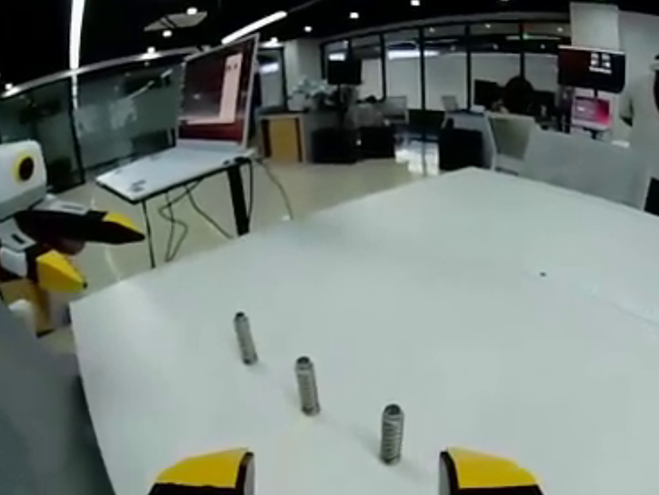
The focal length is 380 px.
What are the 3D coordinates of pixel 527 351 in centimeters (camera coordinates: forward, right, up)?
(35.8, 21.5, -10.7)

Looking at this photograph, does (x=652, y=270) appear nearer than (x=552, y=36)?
Yes

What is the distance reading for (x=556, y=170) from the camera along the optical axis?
1063mm

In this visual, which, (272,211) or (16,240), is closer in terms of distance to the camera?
(16,240)

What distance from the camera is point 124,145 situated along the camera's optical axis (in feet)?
16.340

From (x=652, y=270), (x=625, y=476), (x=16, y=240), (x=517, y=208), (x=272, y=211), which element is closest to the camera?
(x=625, y=476)

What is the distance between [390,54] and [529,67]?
2122 millimetres

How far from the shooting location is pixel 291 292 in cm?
51.7

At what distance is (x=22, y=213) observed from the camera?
0.275 m

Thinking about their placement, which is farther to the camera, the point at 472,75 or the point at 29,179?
the point at 472,75

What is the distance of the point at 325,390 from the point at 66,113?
6366mm

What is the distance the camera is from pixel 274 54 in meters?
5.406

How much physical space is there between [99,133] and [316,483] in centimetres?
613.7

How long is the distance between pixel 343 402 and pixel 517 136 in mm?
2403

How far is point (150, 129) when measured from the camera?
511.2cm

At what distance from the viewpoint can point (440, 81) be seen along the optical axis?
5.150 m

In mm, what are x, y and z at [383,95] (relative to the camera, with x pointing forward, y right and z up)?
(5529, 815, 2378)

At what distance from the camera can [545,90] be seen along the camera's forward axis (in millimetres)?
4181

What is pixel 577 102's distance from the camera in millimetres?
2874

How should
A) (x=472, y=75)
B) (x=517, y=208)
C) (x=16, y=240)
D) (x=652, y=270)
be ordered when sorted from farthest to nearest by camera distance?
(x=472, y=75) > (x=517, y=208) > (x=652, y=270) > (x=16, y=240)

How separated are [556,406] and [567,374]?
5.2 centimetres

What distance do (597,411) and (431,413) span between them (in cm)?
16.5

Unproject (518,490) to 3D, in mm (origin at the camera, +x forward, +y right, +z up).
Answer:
(68, 46, -57)
